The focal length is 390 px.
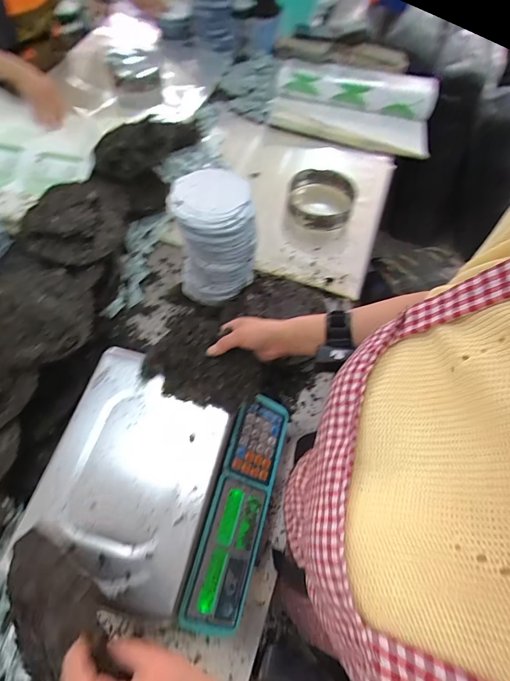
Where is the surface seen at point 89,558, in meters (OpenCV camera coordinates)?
(-0.208, 0.274, 0.490)

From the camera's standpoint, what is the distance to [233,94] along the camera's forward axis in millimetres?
1289

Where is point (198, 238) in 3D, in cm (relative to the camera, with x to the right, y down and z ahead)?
(-10.1, -18.3, 70.0)

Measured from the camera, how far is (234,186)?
2.660 feet

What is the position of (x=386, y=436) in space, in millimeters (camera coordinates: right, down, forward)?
(91, 66, 268)

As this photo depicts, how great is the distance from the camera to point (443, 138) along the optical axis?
129.7 centimetres

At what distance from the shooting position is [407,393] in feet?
0.895

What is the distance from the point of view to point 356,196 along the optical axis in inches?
40.50

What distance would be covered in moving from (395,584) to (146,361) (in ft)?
1.537

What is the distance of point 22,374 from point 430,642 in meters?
0.660

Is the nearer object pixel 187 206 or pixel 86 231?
pixel 187 206

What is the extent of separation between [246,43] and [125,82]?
45.1cm

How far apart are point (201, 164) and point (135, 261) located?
356mm

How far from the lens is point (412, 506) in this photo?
0.235 meters

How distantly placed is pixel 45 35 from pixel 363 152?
1.047m

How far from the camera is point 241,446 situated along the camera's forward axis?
59.6cm

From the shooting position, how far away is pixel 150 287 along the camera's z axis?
900 millimetres

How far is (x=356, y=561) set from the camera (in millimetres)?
237

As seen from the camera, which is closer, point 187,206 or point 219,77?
point 187,206

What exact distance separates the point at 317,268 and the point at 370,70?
85.9cm

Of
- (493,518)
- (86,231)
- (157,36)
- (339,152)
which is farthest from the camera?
(157,36)

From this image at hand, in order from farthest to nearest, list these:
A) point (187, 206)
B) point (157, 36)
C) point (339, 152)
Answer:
point (157, 36) > point (339, 152) > point (187, 206)

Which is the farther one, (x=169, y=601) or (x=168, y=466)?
(x=168, y=466)
